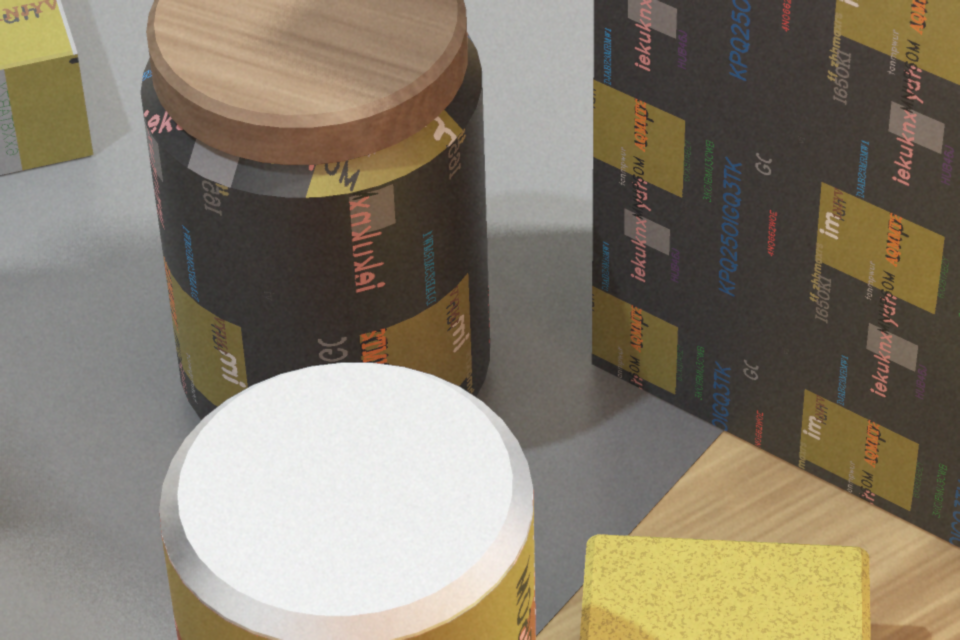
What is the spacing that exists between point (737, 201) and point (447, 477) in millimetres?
132

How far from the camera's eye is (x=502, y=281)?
30.44 inches

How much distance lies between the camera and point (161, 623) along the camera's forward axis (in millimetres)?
695

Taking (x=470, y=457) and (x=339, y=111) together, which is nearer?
(x=470, y=457)

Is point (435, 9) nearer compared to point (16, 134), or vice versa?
point (435, 9)

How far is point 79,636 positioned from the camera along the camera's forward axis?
2.274 ft

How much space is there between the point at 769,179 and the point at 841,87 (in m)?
0.039

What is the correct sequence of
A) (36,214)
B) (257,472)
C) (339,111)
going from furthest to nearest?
(36,214), (339,111), (257,472)

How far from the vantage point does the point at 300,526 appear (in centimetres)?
57.1

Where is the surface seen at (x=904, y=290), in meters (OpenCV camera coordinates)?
(0.096, -0.007, 0.661)

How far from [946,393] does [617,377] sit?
0.104 meters

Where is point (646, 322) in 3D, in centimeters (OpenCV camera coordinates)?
(4.1, 0.1, 72.6)

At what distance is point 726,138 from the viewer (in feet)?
2.186

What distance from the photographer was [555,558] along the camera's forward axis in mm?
706

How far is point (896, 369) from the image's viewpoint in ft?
2.228

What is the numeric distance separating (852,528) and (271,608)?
0.202m

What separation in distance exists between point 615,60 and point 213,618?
179 millimetres

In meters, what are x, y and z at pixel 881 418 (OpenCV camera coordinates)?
(0.095, 0.023, 0.693)

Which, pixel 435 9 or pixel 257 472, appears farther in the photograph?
pixel 435 9

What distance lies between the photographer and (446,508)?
1.881 ft

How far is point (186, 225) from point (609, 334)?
11.9 centimetres

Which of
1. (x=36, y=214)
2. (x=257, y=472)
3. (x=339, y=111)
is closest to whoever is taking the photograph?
(x=257, y=472)

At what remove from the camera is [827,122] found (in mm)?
643
